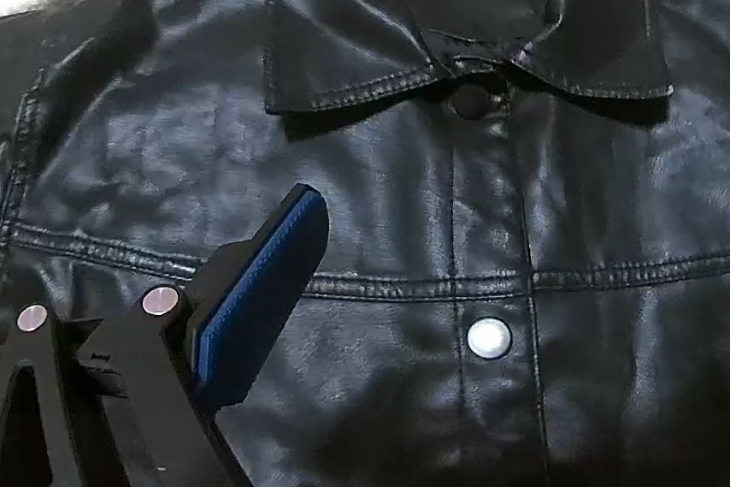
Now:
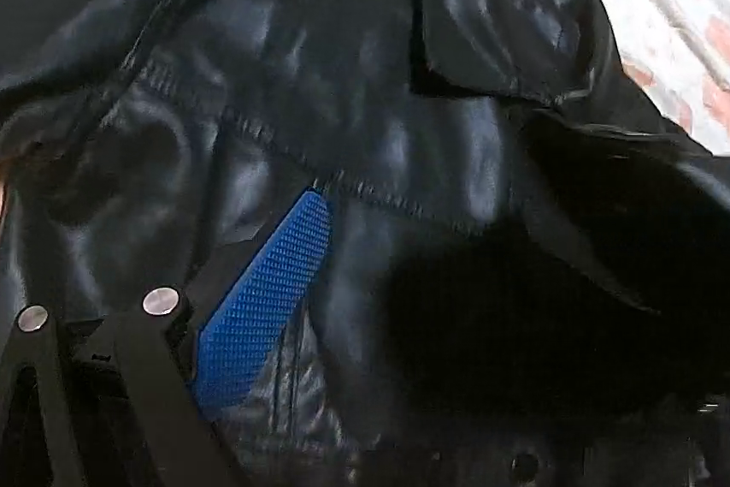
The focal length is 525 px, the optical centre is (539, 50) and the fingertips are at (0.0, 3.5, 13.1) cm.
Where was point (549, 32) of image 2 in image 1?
out of view
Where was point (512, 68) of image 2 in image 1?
[422, 51]
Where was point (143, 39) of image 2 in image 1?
[10, 204]
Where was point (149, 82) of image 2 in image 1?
[19, 239]
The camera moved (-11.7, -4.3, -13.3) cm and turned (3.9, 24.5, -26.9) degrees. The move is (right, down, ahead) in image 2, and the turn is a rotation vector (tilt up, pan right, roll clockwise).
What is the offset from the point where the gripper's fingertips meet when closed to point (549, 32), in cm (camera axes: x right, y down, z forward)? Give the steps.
Match in image 1: out of view, so can't triangulate
Estimated depth ≈ 38.2 cm
Right of the camera = (x − centre x) × depth / focal length = (549 − 539) × 38.2 / 525 = 0.7 cm
Down from the camera = (y − centre y) × depth / focal length = (32 − 50) × 38.2 / 525 = -1.3 cm
Offset = (right, down, depth) − fingertips = (0.7, -1.3, 38.2) − (0.0, 3.5, 13.1) = (0.7, -4.8, 25.1) cm
Between the fingers? no
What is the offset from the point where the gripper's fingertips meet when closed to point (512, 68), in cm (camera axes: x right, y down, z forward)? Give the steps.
Match in image 1: (422, 51)
Lens distortion: small
With the camera's turn undone = (422, 51) rotated by (-3.9, -24.5, 26.9) degrees = (160, -35)
Parallax in x = 160 − 512 = -352 px
Pixels from centre = 160 − 539 = -379 px
Depth = (focal length × move right − pixels from centre × move ahead) / parallax = (525 × (-11.7) − (-379) × (-13.3)) / (-352) = (-6142.5 − 5040.7) / (-352) = -11183.2 / (-352) = 31.8 cm
Right of the camera = (x − centre x) × depth / focal length = (512 − 539) × 31.8 / 525 = -1.6 cm
Down from the camera = (y − centre y) × depth / focal length = (68 − 50) × 31.8 / 525 = 1.1 cm
Offset = (right, down, depth) − fingertips = (-1.6, 1.1, 31.8) − (0.0, 3.5, 13.1) = (-1.6, -2.4, 18.7) cm
Between the fingers? no
